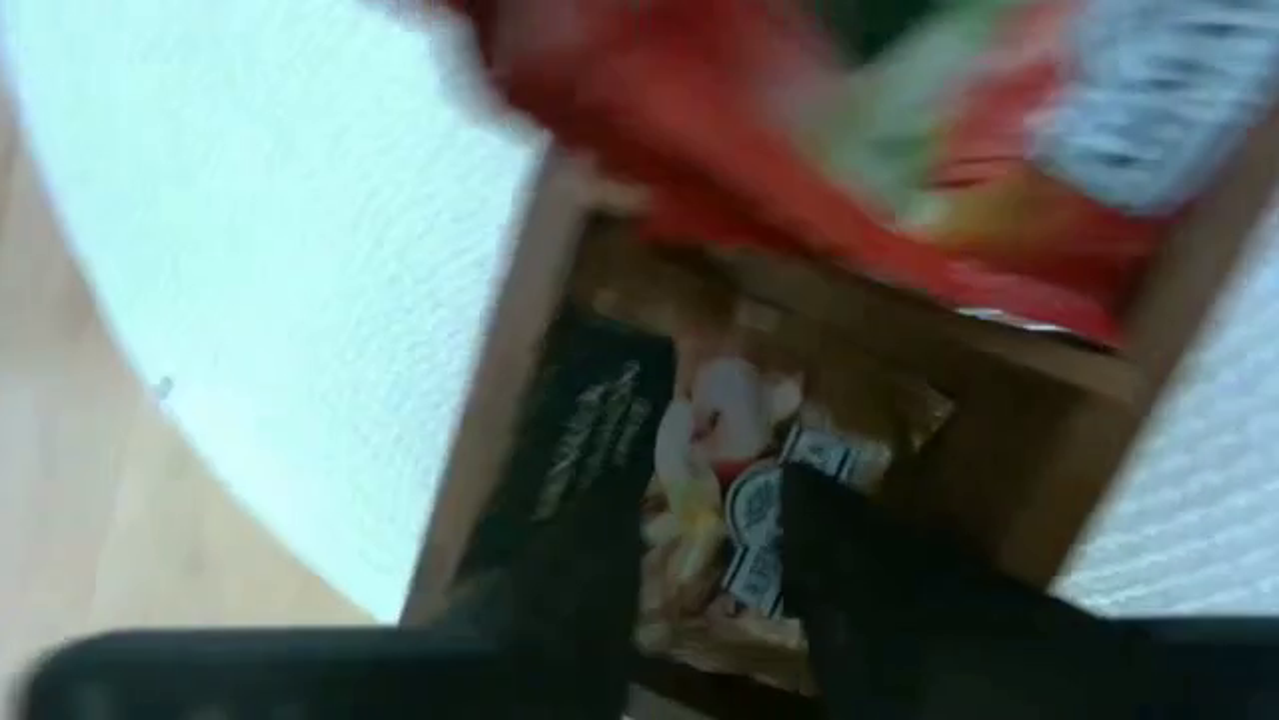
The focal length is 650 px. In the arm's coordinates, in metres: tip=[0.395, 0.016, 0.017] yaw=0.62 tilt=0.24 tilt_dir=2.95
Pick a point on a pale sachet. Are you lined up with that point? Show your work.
Pale sachet: at (730, 491)
Going straight down, the gripper lands at: (704, 480)
Error right in the picture ≈ 0.005 m
Error up in the picture ≈ 0.004 m
Picture right, in the arm's axes = (cos(yaw), sin(yaw)) = (cos(0.62), sin(0.62)) = (0.814, 0.581)
Picture up, in the arm's axes = (-sin(yaw), cos(yaw)) = (-0.581, 0.814)
Move = error right * picture right + error up * picture up = 0.005 * (0.814, 0.581) + 0.004 * (-0.581, 0.814) = (0.002, 0.006) m
Target = tip + move = (0.395, 0.016) + (0.002, 0.006) = (0.397, 0.022) m
Distance to move = sqrt(0.002^2 + 0.006^2) = 0.006 m
Lined up (within 0.02 m)? 0.006 < 0.02, so yes
